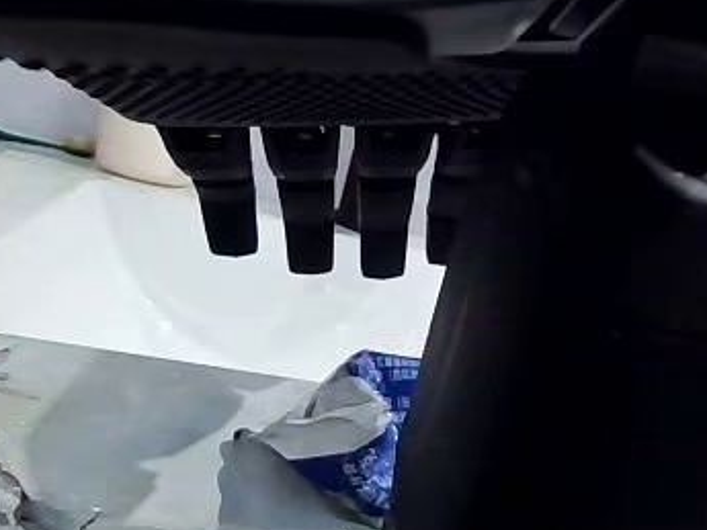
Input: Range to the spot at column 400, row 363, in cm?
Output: 15.5
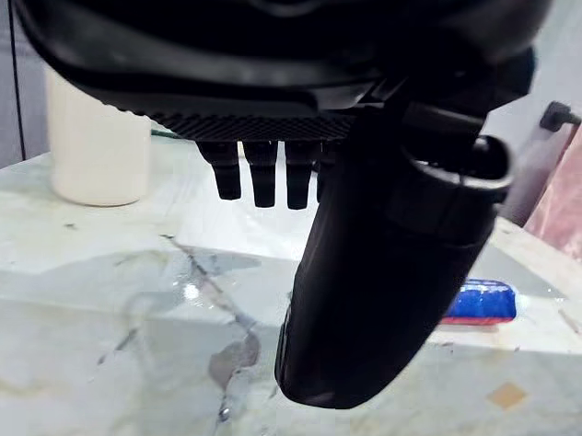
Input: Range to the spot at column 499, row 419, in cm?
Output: 24.0
